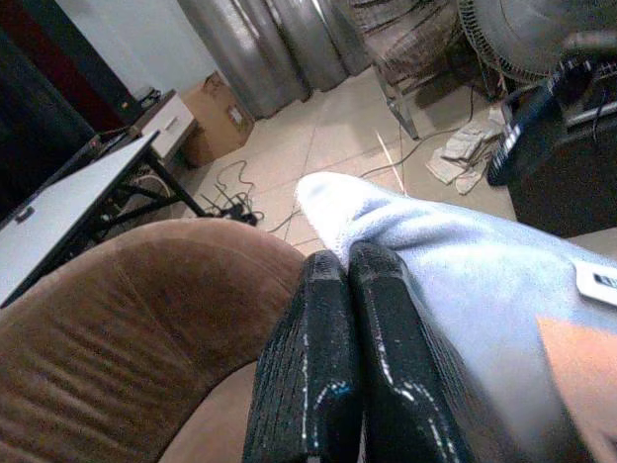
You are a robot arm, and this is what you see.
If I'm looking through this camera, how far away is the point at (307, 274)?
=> roughly 0.088 m
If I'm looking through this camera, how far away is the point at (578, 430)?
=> roughly 0.076 m
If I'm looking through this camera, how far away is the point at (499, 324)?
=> roughly 0.092 m
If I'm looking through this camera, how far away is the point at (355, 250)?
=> roughly 0.094 m
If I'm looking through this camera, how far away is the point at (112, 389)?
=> roughly 0.738 m
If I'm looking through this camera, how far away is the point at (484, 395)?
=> roughly 0.086 m
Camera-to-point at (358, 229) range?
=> roughly 0.098 m
